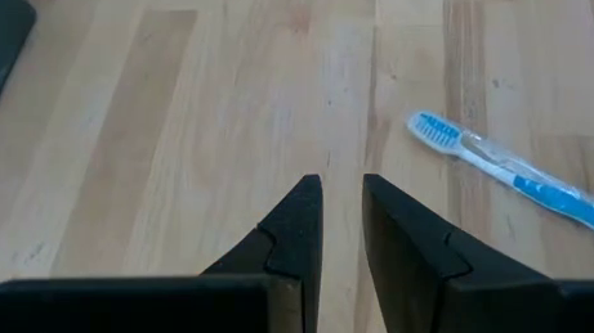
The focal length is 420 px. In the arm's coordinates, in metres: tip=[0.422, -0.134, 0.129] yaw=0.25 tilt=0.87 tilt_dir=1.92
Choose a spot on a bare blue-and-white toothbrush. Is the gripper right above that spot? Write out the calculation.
Bare blue-and-white toothbrush: at (541, 189)
Where the gripper would land: (350, 273)
Error right in the image: about 0.106 m
Error up in the image: about 0.039 m
Image right, in the arm's axes = (cos(yaw), sin(yaw)) = (cos(0.25), sin(0.25)) = (0.969, 0.247)
Image up, in the arm's axes = (-sin(yaw), cos(yaw)) = (-0.247, 0.969)
Move = error right * image right + error up * image up = 0.106 * (0.969, 0.247) + 0.039 * (-0.247, 0.969) = (0.093, 0.064) m
Target = tip + move = (0.422, -0.134) + (0.093, 0.064) = (0.515, -0.070) m
Distance to move = sqrt(0.093^2 + 0.064^2) = 0.113 m
Lined up (within 0.02 m)? 0.113 >= 0.02, so no
